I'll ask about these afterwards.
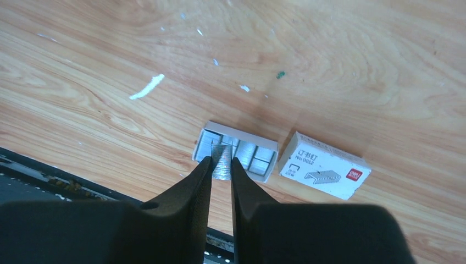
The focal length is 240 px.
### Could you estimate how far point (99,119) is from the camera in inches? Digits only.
7.5

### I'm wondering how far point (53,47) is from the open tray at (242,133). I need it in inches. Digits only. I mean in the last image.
5.9

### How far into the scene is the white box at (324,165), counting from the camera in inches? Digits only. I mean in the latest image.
6.3

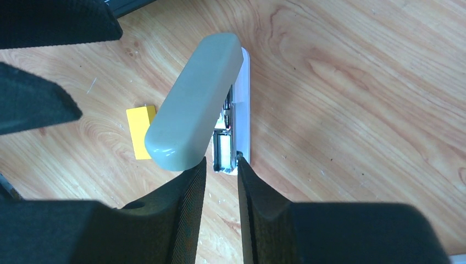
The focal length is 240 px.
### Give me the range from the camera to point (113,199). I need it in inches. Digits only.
10.6

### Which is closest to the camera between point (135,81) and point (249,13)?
point (249,13)

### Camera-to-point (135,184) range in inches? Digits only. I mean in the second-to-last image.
8.4

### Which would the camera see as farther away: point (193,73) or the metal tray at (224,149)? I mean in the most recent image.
metal tray at (224,149)

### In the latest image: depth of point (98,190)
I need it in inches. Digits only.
10.8

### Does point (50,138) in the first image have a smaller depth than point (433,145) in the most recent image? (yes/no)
no

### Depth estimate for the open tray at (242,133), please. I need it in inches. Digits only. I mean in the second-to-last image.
6.8

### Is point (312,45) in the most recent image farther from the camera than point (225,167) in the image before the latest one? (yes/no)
yes

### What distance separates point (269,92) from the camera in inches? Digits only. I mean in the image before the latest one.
6.4

